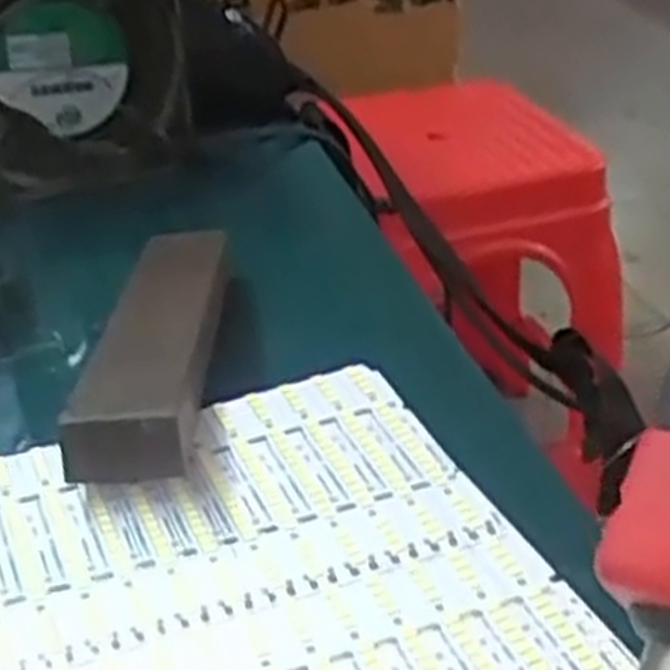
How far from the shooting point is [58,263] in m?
0.488

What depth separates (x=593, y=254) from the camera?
1.249 meters

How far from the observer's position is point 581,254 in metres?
1.240

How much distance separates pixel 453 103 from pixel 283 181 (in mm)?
805

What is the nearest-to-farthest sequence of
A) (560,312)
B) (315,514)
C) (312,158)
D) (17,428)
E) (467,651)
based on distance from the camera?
(467,651) < (315,514) < (17,428) < (312,158) < (560,312)

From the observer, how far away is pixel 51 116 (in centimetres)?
53.2

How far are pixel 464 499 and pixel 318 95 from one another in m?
0.387

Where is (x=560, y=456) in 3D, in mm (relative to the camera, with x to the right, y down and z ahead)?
(118, 64, 620)

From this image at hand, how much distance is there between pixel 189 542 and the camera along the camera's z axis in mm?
299

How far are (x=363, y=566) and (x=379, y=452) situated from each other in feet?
0.157

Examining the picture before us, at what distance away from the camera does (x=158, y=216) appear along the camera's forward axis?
0.503 metres

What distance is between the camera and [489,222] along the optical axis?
1162 mm

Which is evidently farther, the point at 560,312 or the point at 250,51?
the point at 560,312

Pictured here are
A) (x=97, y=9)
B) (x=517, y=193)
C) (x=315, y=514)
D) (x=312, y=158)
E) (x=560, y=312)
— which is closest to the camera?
(x=315, y=514)

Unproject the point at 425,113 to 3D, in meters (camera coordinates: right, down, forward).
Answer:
(0.097, -0.238, 1.287)

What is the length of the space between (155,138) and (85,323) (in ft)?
0.457

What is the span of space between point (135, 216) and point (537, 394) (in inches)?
9.34

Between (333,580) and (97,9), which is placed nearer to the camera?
(333,580)

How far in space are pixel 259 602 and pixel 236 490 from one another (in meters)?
0.044

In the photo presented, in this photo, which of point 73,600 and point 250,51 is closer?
point 73,600

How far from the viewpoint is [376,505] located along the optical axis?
1.010 feet

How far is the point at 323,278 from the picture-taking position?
1.613ft

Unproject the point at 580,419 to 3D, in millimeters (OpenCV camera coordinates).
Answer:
(128, 45, 624)
